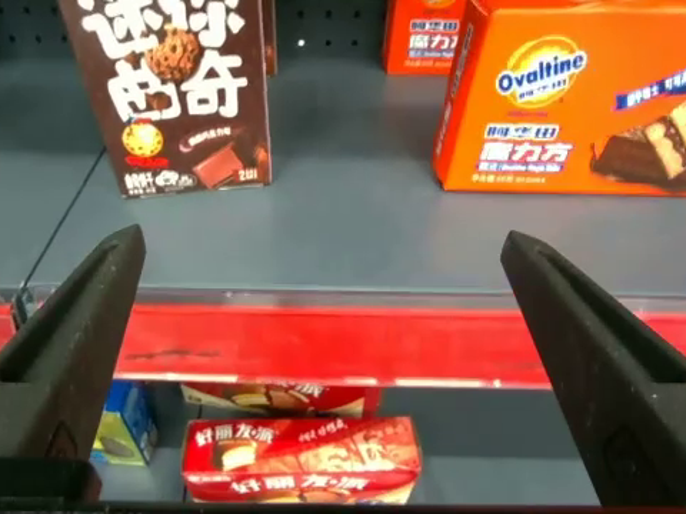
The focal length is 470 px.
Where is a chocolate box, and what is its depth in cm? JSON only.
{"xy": [182, 93], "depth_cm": 23.9}
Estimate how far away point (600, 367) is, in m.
0.084
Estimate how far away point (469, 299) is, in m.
0.227
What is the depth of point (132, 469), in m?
0.591
